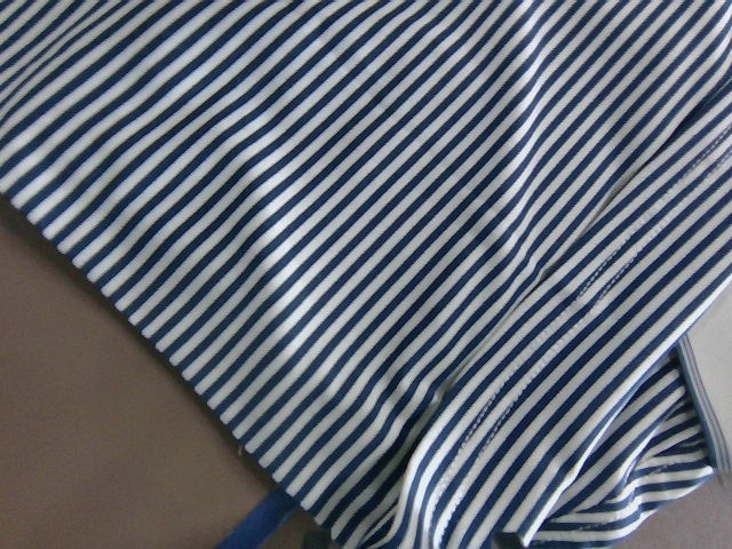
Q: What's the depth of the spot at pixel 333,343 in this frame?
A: About 0.176 m
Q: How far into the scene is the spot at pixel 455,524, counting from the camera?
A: About 0.172 m
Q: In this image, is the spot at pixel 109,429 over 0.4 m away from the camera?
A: No
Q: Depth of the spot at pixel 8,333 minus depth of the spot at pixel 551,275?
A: About -0.027 m
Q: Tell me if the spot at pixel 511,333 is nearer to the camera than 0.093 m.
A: No
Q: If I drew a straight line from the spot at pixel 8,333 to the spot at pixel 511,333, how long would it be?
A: About 0.164 m
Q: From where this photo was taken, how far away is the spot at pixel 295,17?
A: About 0.187 m
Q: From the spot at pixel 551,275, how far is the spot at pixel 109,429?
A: About 0.158 m
